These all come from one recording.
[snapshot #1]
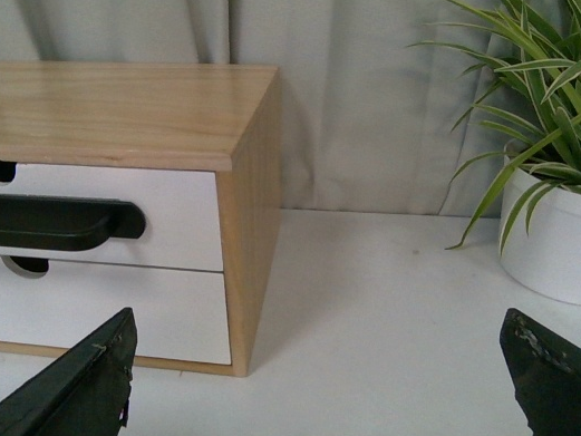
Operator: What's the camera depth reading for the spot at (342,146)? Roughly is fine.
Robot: 57 cm
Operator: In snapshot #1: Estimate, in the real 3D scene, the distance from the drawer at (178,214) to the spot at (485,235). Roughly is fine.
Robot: 43 cm
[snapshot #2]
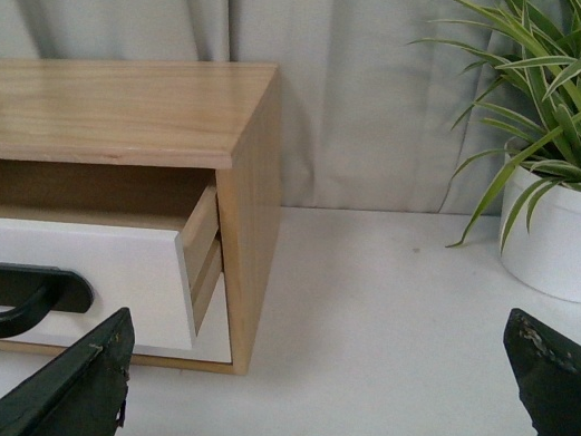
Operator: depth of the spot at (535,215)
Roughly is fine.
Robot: 45 cm
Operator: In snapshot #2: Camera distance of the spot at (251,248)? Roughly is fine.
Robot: 36 cm
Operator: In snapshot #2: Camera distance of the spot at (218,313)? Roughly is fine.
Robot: 35 cm
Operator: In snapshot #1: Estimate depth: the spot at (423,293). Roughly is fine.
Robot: 49 cm
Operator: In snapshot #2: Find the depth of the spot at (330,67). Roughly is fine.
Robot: 51 cm
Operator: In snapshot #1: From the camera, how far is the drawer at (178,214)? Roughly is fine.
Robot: 30 cm
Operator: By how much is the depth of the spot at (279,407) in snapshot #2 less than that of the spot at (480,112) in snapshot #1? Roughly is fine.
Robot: 16 cm
